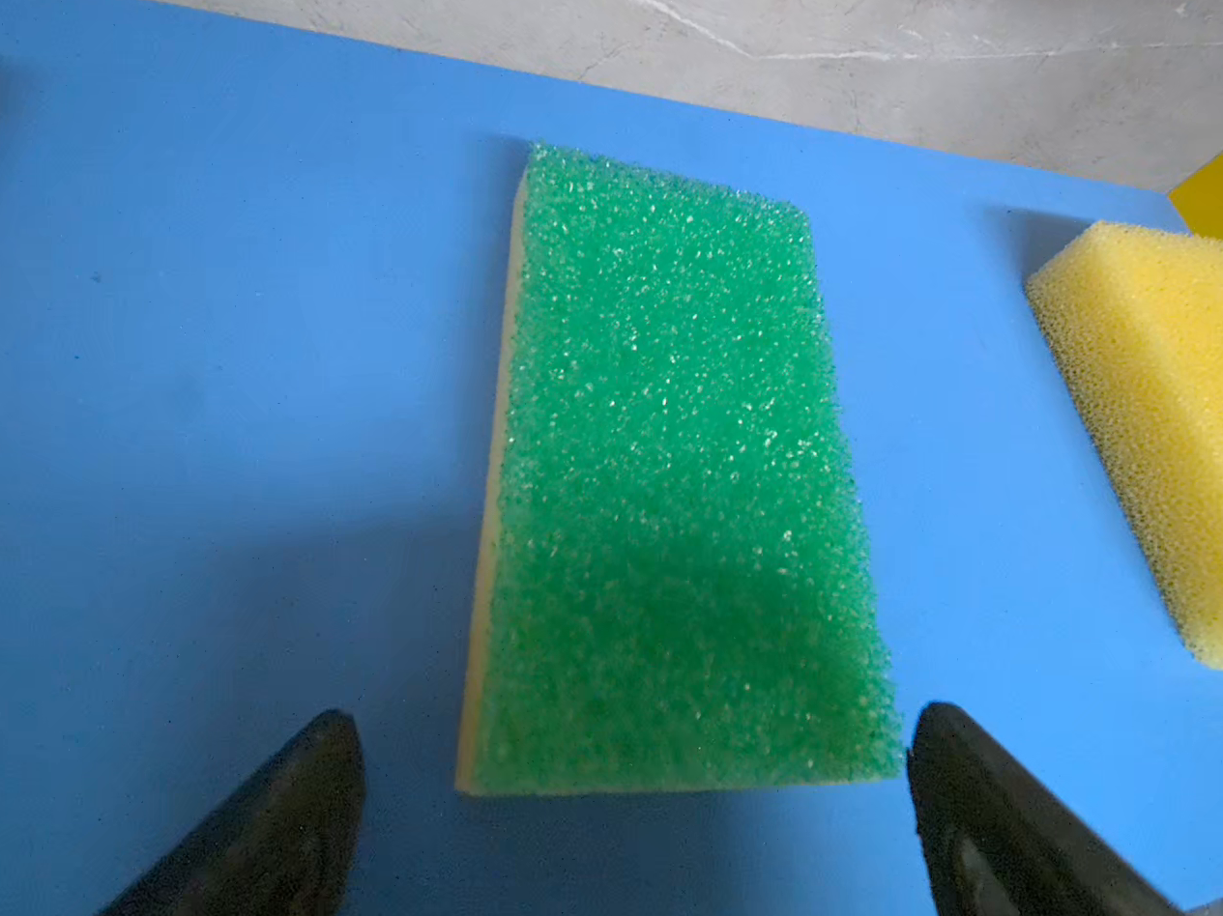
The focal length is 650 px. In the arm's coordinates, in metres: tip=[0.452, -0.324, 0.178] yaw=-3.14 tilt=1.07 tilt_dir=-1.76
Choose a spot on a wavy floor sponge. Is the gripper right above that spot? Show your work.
Wavy floor sponge: pixel (681, 658)
Where the gripper would land: (637, 757)
Error right in the image ≈ 0.005 m
Error up in the image ≈ 0.012 m
Image right, in the arm's axes = (cos(yaw), sin(yaw)) = (cos(-3.14), sin(-3.14)) = (-1.000, -0.002)
Image up, in the arm's axes = (-sin(yaw), cos(yaw)) = (0.002, -1.000)
Move = error right * image right + error up * image up = 0.005 * (-1.000, -0.002) + 0.012 * (0.002, -1.000) = (-0.005, -0.012) m
New position = tip + move = (0.452, -0.324) + (-0.005, -0.012) = (0.447, -0.336) m
Length of the move = sqrt((-0.005)^2 + (-0.012)^2) = 0.013 m
Lined up (within 0.02 m)? 0.013 < 0.02, so yes
